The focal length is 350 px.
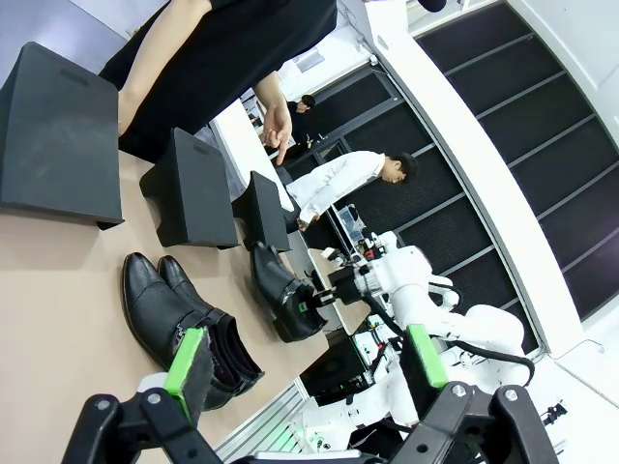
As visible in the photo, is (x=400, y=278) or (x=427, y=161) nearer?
(x=400, y=278)

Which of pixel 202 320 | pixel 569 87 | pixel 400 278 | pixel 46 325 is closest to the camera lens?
pixel 46 325

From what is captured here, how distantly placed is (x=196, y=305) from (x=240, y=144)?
1.118 m

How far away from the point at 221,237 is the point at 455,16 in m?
5.517

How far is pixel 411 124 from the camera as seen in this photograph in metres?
4.782

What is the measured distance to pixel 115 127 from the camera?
492 millimetres

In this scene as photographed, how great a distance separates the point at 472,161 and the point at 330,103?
2365 millimetres

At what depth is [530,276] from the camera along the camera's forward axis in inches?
146.77

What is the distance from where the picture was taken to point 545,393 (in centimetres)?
273.9

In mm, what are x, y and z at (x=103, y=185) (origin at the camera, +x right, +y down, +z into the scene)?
(-300, -76, 449)

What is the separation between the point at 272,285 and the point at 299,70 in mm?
4971

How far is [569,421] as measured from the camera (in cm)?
205.9

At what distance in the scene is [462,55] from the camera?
429.8 cm

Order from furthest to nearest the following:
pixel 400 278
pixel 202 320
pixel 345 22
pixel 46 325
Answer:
pixel 345 22, pixel 400 278, pixel 202 320, pixel 46 325

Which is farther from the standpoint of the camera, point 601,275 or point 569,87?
point 569,87

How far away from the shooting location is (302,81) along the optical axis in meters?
5.025

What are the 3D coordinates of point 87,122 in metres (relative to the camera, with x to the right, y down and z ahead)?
(-0.328, -0.170, 0.427)

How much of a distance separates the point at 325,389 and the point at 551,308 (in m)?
3.210

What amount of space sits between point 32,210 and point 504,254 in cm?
468.0

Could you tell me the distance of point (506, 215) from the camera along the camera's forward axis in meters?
3.938

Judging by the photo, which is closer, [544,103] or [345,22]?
[544,103]

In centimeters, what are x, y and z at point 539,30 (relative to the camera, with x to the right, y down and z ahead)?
(338.6, -304.4, 370.3)

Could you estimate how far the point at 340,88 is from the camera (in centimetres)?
517.3
